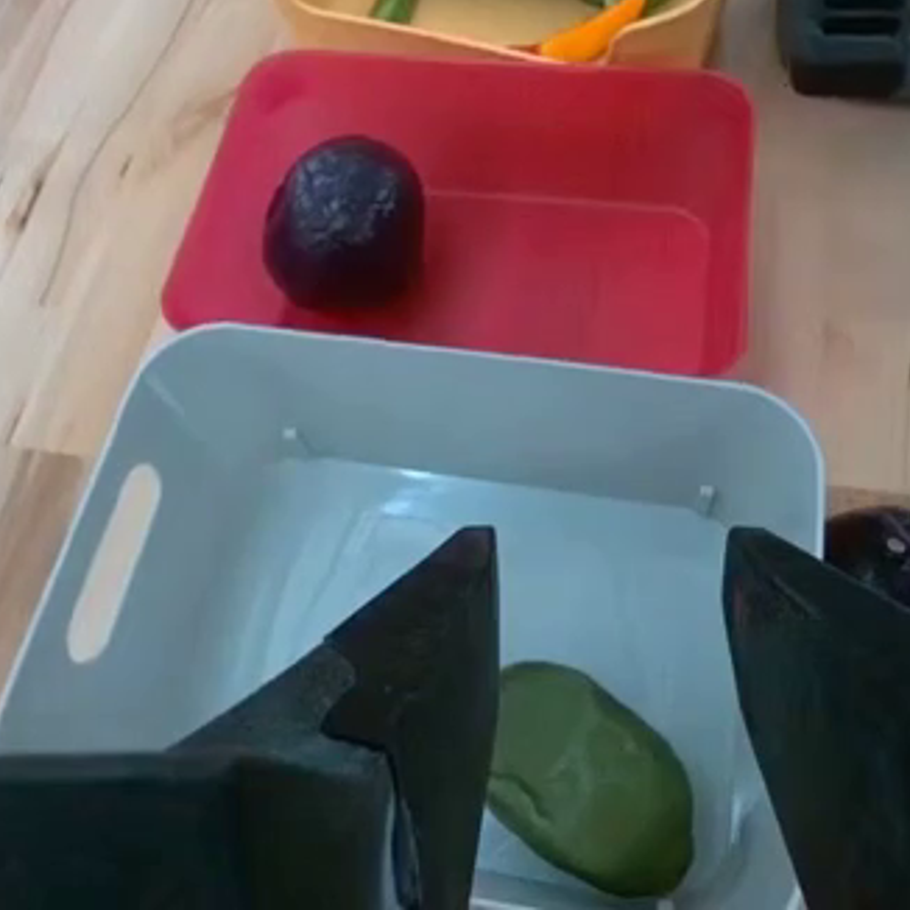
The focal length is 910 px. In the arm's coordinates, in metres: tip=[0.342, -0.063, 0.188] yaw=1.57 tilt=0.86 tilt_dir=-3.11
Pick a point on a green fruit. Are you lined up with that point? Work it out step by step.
Green fruit: at (590, 788)
Going straight down, the gripper lands at: (588, 760)
Gap right in the picture ≈ 0.000 m
Gap up in the picture ≈ -0.007 m
Picture right, in the arm's axes = (cos(yaw), sin(yaw)) = (cos(1.57), sin(1.57)) = (0.001, 1.000)
Picture up, in the arm's axes = (-sin(yaw), cos(yaw)) = (-1.000, 0.001)
Move = gap right × picture right + gap up × picture up = 0.000 × (0.001, 1.000) + (-0.007) × (-1.000, 0.001) = (0.007, 0.000) m
New position = tip + move = (0.342, -0.063) + (0.007, 0.000) = (0.349, -0.063) m
Distance to move = √(0.007² + 0.000²) = 0.007 m
Lined up (within 0.02 m)? 0.007 < 0.02, so yes
